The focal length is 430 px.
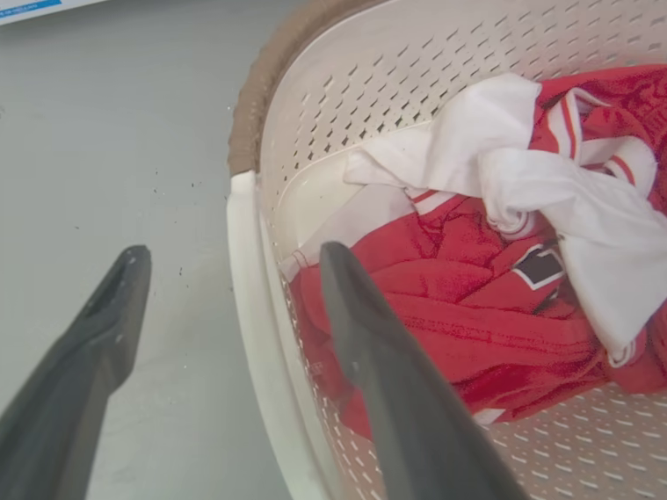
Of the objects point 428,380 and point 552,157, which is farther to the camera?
point 552,157

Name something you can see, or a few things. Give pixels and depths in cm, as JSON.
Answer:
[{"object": "basket", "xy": [476, 13], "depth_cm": 22.6}]

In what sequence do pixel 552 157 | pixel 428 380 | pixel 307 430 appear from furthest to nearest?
pixel 552 157 > pixel 307 430 > pixel 428 380

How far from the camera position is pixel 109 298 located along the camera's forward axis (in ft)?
0.271

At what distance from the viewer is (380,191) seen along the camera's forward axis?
320mm

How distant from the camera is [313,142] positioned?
0.864 feet

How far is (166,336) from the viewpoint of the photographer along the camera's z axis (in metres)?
0.306

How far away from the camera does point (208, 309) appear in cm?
31.1

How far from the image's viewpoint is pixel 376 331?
81 millimetres

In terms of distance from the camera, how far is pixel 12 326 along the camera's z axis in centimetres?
28.9

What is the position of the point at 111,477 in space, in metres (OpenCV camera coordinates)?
(-0.157, 0.164, 0.289)

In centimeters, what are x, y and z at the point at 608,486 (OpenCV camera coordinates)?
(13.5, 11.7, 24.1)

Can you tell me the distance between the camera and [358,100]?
251 millimetres

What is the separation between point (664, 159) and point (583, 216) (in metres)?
0.076

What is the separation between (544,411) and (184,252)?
263mm

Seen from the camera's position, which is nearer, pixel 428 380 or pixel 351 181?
pixel 428 380

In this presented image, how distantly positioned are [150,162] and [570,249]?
0.935ft

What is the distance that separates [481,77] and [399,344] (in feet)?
0.805
